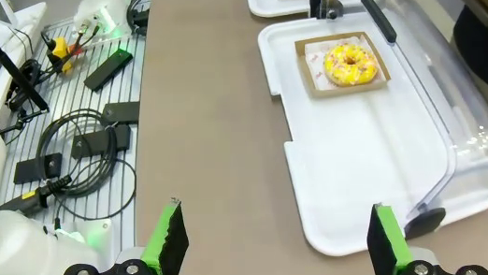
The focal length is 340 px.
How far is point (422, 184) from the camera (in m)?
0.460
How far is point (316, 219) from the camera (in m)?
0.443
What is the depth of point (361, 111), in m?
0.547
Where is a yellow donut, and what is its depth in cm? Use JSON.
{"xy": [350, 66], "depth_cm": 56.8}
